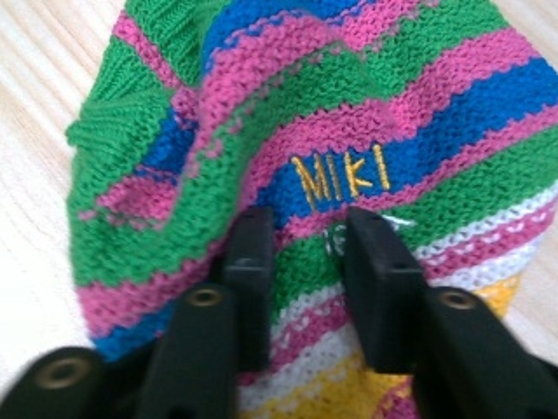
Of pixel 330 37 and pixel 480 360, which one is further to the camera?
pixel 330 37

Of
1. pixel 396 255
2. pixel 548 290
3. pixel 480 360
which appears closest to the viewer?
pixel 480 360

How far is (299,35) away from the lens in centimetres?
9.4

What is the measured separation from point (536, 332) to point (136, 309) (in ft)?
0.389

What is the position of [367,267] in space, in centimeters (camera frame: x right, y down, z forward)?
(1.7, 1.2, 7.5)

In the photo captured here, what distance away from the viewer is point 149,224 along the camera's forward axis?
0.297 ft

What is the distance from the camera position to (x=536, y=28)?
142 millimetres

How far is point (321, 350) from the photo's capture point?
0.090m

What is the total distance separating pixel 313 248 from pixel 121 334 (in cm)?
4.9

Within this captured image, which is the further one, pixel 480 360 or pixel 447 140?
pixel 447 140

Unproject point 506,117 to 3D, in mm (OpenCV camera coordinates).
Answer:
(56, -23, 94)

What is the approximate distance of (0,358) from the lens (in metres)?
0.104

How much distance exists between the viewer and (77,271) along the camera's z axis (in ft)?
0.281

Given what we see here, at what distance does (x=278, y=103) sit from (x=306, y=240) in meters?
0.035

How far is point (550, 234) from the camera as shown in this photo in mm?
126

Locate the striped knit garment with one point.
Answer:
(337, 131)

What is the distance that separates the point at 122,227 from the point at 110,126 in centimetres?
2.6

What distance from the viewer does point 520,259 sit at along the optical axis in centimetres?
9.5
